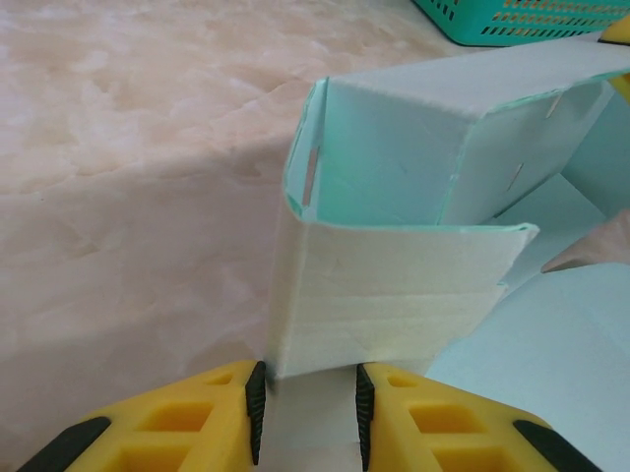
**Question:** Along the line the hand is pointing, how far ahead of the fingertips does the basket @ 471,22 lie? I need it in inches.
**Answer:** 12.0 inches

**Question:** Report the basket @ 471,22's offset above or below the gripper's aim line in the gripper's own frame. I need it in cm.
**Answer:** up by 9.5 centimeters

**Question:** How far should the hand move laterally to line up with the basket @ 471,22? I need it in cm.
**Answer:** right by 13.5 centimeters

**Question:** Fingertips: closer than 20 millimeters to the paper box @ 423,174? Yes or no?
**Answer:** no

